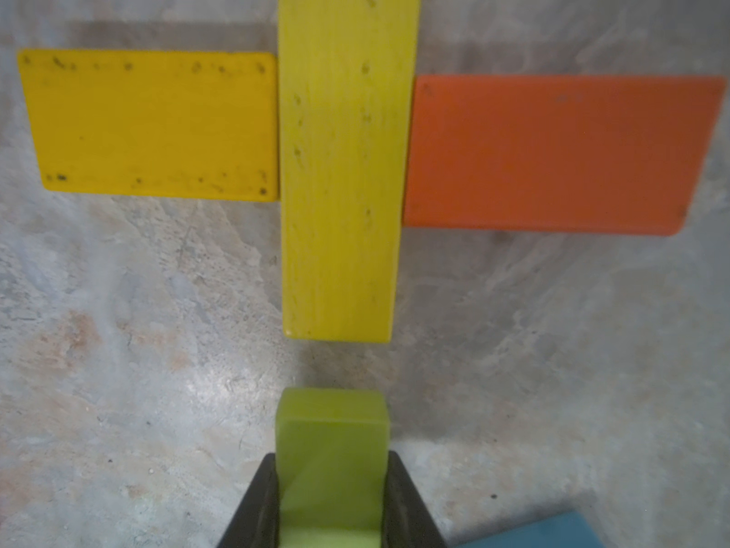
| lime block (x, y) | 331,440 |
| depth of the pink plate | pink plate not visible |
| farthest of the surface at 113,144 and the surface at 197,277 | the surface at 197,277 |
| yellow block visible | Y |
| can see the orange block | Y |
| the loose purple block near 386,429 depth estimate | no loose purple block in this image |
